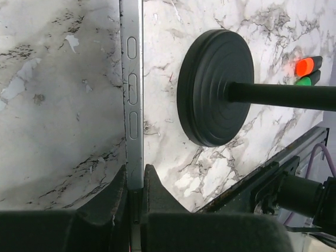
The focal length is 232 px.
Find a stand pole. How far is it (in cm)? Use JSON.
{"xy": [282, 95], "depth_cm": 18.2}
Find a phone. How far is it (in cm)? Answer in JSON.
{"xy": [132, 85], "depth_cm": 8.7}
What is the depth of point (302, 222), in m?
0.561
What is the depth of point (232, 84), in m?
0.214
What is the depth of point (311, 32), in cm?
38.9
